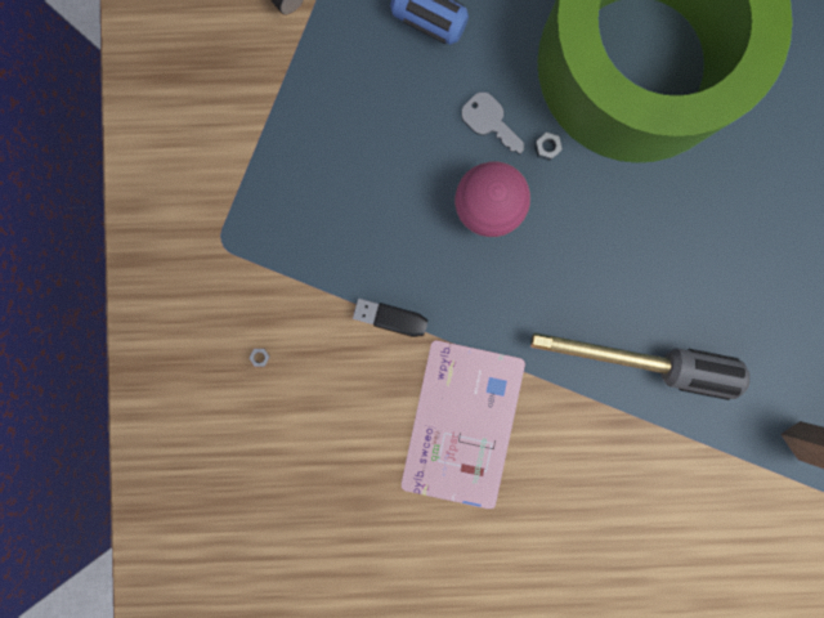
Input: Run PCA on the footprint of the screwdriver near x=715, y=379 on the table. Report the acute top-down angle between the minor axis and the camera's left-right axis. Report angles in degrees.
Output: 82 degrees
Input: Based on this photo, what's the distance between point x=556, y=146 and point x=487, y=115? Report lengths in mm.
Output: 43 mm
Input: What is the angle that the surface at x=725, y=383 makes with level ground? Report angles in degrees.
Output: 7 degrees
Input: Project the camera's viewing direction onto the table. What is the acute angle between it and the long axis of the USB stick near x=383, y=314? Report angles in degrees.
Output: 77 degrees
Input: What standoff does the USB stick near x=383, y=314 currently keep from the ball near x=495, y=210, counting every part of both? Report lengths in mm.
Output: 54 mm
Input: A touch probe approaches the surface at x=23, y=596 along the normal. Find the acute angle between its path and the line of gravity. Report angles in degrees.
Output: 90 degrees
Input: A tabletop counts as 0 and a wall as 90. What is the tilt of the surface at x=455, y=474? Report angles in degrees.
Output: 0 degrees
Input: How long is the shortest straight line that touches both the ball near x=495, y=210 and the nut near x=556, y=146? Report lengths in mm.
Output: 22 mm
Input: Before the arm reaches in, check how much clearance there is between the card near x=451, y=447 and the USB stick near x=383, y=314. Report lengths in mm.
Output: 6 mm
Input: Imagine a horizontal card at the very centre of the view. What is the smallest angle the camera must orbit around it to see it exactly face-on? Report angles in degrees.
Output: 2 degrees
